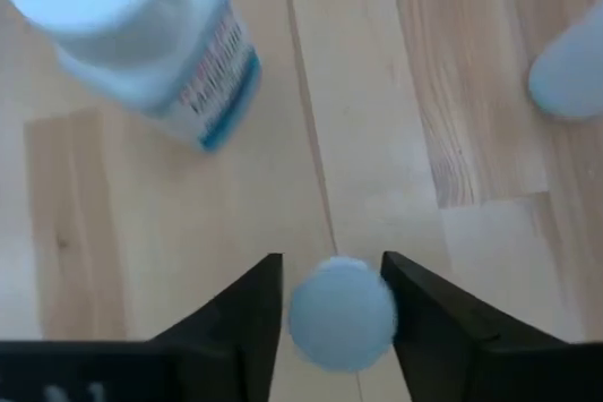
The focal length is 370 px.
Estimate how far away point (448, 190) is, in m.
0.149
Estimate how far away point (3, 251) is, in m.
0.164
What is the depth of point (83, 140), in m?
0.166
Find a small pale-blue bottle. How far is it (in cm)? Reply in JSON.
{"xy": [342, 315], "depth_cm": 8.8}
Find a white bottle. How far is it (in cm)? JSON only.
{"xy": [153, 56], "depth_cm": 9.4}
